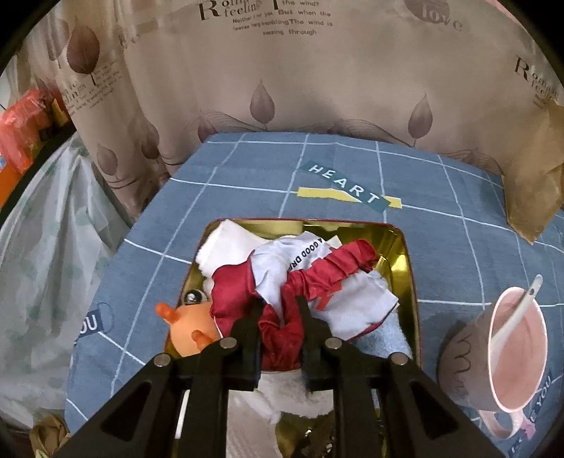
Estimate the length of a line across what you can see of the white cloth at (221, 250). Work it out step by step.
Physical size ≈ 5.3 cm
Edge pixels: (200, 270), (246, 229)
Size in pixels = √((246 - 200)² + (270 - 229)²) = 62 px
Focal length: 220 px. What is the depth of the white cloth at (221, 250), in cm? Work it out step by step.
Depth = focal length · physical size / size in pixels = 220 · 5.3 / 62 = 18.8 cm
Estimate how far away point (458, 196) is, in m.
0.238
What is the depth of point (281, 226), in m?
0.191
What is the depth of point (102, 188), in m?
0.455
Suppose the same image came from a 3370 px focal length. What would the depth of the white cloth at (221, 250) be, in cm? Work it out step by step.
Depth = focal length · physical size / size in pixels = 3370 · 5.3 / 62 = 288.1 cm
